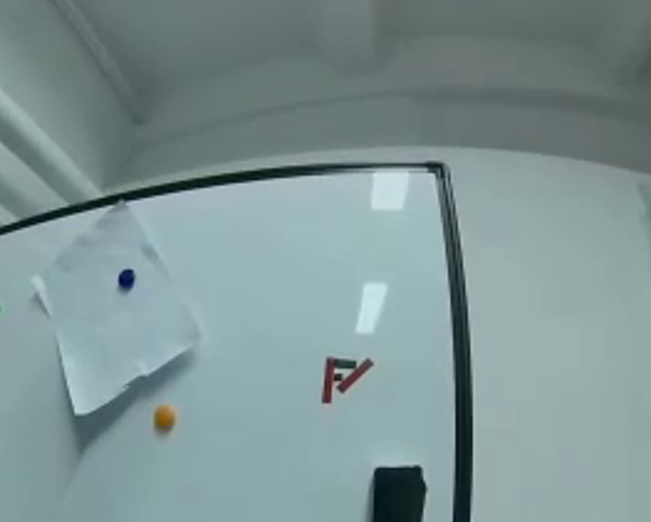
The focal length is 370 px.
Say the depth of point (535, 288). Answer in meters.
1.280 meters.

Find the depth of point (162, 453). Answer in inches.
15.6 inches.

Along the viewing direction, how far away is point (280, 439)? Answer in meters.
0.404 meters.

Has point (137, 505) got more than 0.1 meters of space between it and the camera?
Yes.

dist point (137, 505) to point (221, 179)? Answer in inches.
20.0 inches.

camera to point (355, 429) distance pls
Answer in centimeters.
40.8 centimeters.

